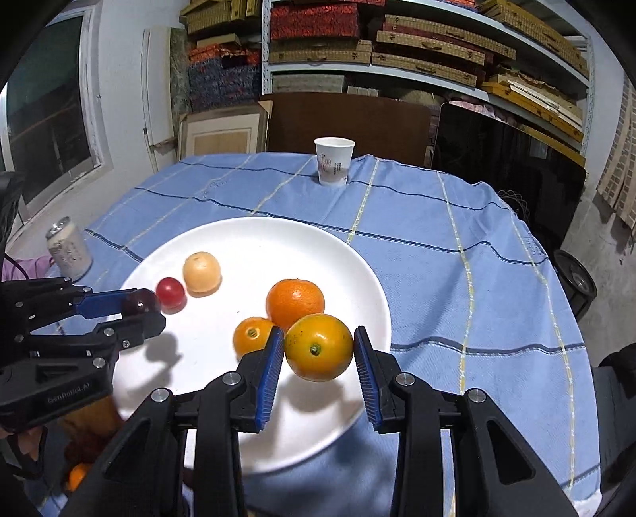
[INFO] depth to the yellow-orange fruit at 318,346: 11.1 centimeters
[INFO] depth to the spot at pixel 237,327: 16.7 centimeters
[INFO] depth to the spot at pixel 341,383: 16.6 centimeters
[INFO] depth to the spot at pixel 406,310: 23.3 centimeters
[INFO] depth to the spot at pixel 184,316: 20.8 centimeters
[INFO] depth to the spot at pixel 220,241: 26.7 centimeters
